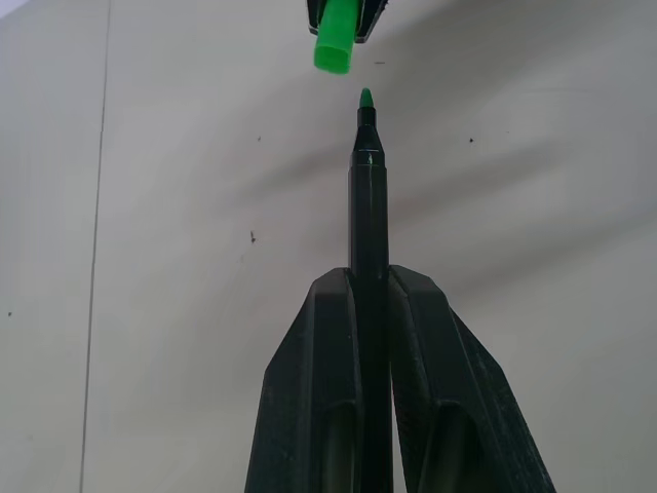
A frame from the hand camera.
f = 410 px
Q: Give me the depth of the spot at pixel (491, 199).
A: about 184mm
Q: Tell me the distance between the camera and the spot at pixel (82, 382).
A: about 239mm
Q: What distance is the spot at pixel (362, 232) from the camera at?
A: about 97mm
Q: does the spot at pixel (505, 192) exceed 80mm in distance from the camera
A: yes
Q: How far is the spot at pixel (320, 292) from where the picture was taken?
A: about 82mm
